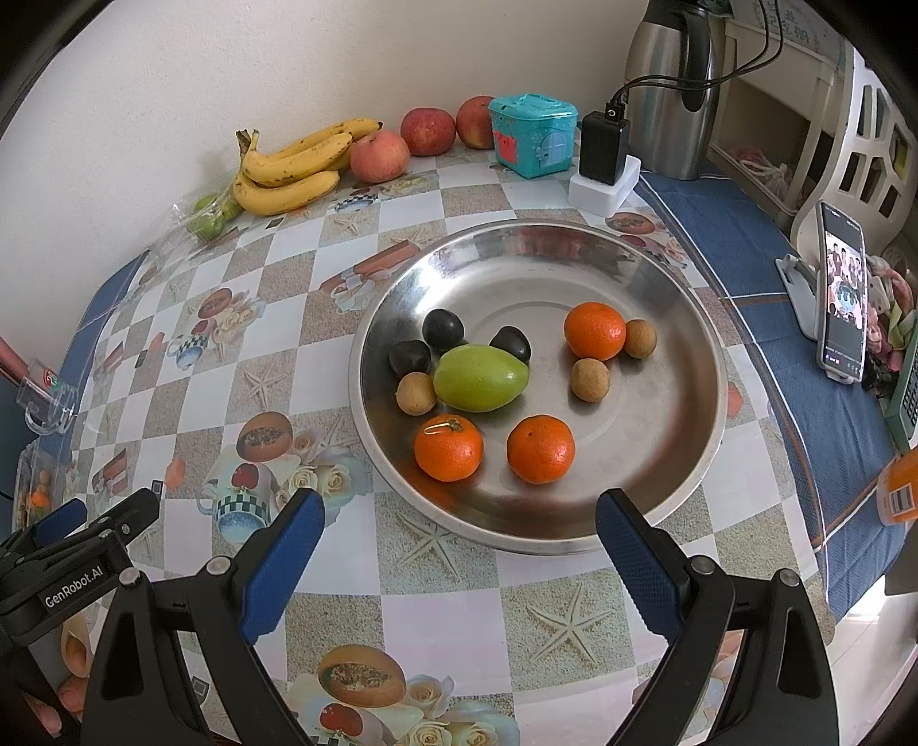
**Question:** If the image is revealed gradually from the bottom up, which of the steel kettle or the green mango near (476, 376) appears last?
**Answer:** the steel kettle

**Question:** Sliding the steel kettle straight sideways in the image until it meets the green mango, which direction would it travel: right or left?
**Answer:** left

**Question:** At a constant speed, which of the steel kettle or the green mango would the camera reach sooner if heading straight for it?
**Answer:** the green mango

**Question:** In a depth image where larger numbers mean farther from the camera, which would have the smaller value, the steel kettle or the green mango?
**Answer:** the green mango

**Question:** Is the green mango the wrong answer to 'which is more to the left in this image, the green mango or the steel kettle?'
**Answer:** no

